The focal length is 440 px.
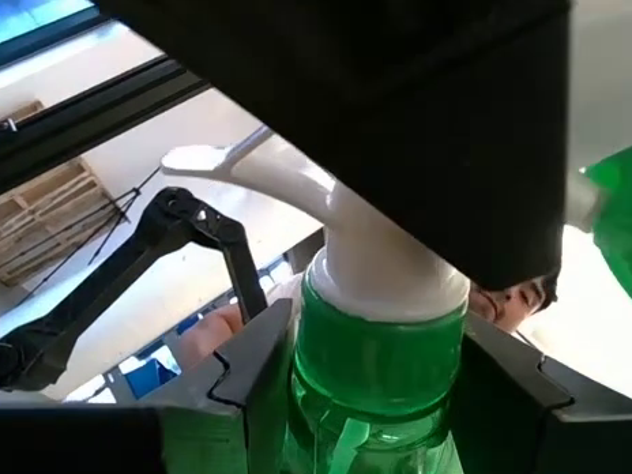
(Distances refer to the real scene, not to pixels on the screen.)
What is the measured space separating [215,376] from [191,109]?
339.6 cm

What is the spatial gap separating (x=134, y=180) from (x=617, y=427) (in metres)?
3.736

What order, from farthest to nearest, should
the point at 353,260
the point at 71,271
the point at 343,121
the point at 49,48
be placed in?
the point at 71,271
the point at 49,48
the point at 353,260
the point at 343,121

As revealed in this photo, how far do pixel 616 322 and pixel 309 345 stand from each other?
10.944 feet

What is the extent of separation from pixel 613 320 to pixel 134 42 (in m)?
3.586

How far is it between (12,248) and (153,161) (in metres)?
1.186

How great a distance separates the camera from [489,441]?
7.2cm

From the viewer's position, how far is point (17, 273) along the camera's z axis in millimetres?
3332

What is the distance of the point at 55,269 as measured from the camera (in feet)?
11.358

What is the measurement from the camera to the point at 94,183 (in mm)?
3326

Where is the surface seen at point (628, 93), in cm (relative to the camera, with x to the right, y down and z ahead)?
(4.4, -2.0, 6.1)

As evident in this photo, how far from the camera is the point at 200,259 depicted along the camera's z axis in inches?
132.11

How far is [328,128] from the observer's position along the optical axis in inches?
2.15

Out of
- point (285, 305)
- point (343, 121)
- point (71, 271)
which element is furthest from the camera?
point (71, 271)

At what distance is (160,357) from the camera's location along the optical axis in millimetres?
3628

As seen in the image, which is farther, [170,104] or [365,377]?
[170,104]

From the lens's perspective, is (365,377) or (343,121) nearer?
(343,121)

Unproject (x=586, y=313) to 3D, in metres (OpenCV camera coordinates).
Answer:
(1.786, 0.509, 2.867)

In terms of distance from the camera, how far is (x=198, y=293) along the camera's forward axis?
11.248 feet

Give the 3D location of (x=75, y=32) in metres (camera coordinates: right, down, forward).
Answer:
(-1.536, -1.309, 2.821)

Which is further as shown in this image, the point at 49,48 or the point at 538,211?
the point at 49,48

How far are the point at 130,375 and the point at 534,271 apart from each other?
390.2cm

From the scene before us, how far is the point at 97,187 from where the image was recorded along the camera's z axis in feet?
11.015
